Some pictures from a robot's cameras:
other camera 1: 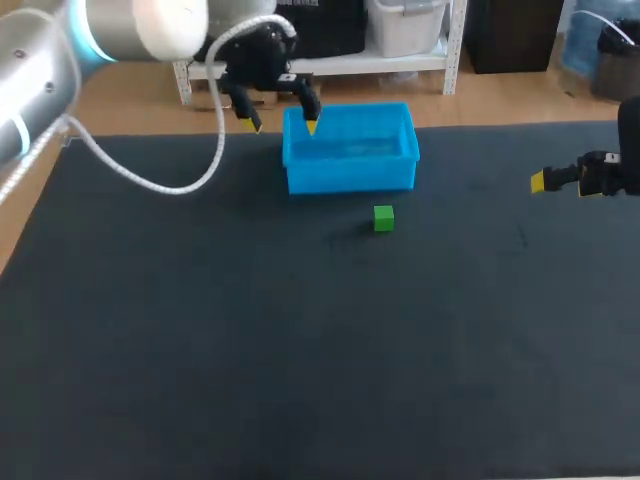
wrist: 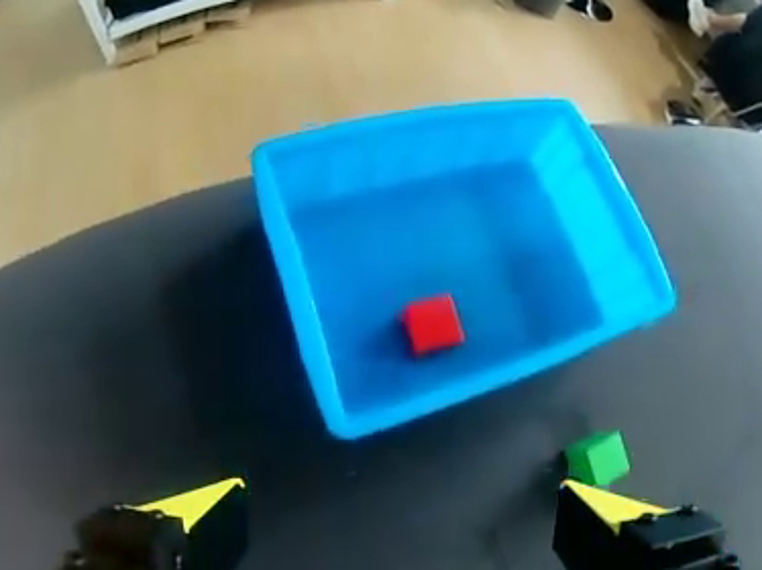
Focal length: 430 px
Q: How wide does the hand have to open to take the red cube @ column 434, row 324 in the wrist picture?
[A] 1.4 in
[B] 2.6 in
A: A
